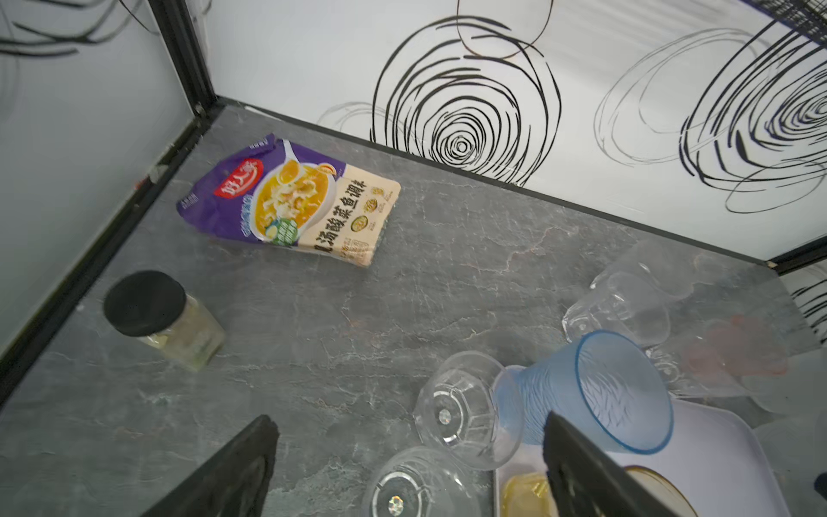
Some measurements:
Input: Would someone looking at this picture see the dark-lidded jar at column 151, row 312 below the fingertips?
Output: No.
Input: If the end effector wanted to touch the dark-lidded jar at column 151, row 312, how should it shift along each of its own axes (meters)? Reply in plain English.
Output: The TCP reaches the dark-lidded jar at column 151, row 312 after a tool-frame translation of 0.177 m to the left, 0.030 m down and 0.099 m forward.
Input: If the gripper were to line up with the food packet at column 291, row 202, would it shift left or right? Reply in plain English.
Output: Horizontally, the food packet at column 291, row 202 is offset from the gripper to the left.
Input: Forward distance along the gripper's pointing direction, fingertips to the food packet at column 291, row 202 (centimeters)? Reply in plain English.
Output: The gripper's remaining advance to be level with the food packet at column 291, row 202 is 29.8 cm.
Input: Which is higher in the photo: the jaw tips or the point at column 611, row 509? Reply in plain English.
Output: In the photo, the jaw tips appear higher than the point at column 611, row 509.
